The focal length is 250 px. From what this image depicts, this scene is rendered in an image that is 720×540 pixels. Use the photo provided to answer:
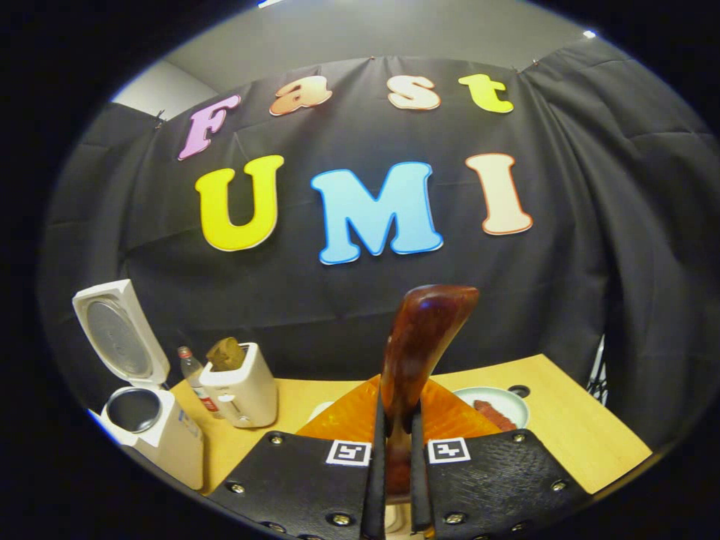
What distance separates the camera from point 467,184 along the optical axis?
2.031 feet

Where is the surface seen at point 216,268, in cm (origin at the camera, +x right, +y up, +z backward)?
(-45.2, 0.9, -66.1)

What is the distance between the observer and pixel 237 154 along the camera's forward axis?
646 millimetres

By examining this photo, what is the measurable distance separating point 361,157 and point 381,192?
0.462 ft

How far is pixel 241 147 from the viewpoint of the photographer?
0.645m

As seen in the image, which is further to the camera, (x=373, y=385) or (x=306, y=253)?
(x=306, y=253)

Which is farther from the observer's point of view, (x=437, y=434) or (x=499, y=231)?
(x=499, y=231)

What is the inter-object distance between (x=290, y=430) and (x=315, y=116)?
0.977 metres

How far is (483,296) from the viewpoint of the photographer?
1.998 ft

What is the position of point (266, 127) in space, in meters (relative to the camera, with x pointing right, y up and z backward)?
(-0.340, 0.540, -0.644)

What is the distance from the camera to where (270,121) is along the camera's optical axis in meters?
0.643

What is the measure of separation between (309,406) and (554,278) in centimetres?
78.4

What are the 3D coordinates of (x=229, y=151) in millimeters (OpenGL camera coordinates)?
(-464, 453, -645)

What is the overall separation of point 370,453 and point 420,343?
4.6 cm

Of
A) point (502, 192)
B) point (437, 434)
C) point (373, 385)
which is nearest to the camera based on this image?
point (437, 434)

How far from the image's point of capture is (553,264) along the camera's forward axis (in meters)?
0.556

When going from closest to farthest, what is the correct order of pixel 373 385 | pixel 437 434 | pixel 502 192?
pixel 437 434, pixel 373 385, pixel 502 192

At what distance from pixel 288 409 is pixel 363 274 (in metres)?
0.440

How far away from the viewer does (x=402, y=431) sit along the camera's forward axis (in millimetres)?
84

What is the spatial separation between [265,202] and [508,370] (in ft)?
2.730

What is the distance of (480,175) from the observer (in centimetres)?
61.0

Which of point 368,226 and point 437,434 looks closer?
point 437,434

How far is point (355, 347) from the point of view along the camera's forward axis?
2.180ft
